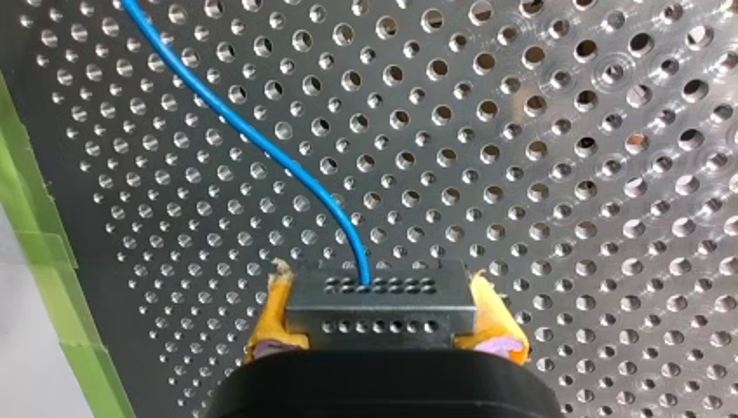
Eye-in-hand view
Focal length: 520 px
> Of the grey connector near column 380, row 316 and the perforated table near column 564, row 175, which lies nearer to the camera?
grey connector
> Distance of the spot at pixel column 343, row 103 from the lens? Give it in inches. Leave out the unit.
9.8
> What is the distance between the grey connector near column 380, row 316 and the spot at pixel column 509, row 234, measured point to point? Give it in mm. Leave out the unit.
158
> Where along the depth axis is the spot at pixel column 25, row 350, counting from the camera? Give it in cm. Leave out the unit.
40.9
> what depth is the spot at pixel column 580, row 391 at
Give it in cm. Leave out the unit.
28.6
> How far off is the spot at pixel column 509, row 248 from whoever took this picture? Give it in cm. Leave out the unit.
25.8
